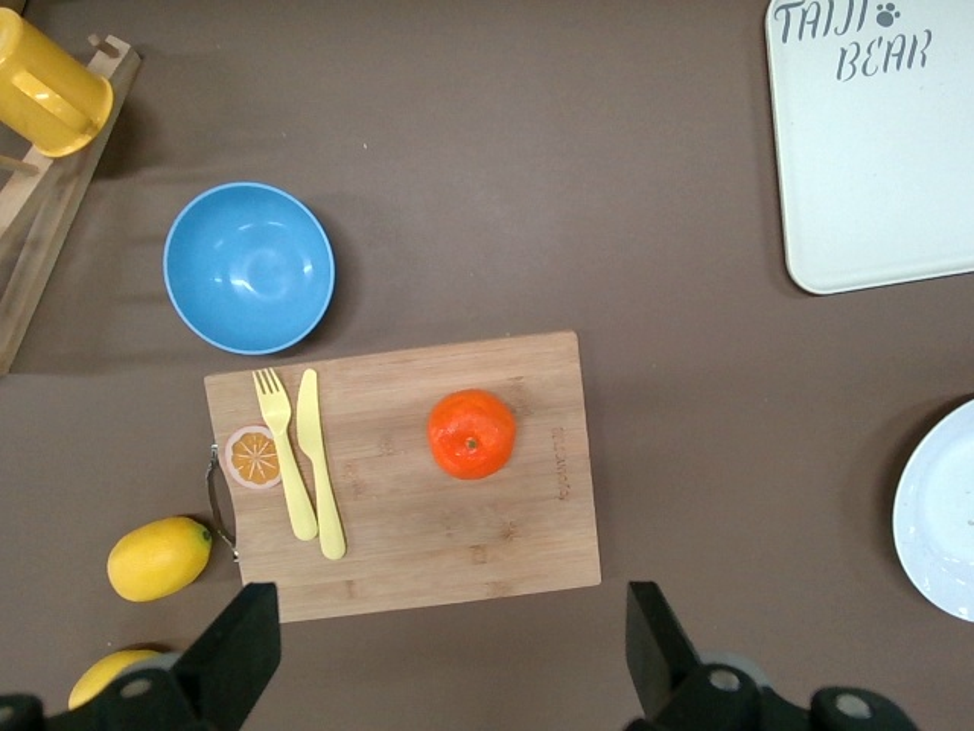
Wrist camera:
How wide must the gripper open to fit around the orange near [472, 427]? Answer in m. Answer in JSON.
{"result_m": 0.071}
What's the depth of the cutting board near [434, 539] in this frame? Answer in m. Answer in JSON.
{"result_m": 0.538}
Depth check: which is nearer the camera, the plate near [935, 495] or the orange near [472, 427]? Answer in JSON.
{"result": "orange"}
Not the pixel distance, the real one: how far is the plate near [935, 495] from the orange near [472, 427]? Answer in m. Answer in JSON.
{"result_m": 0.445}
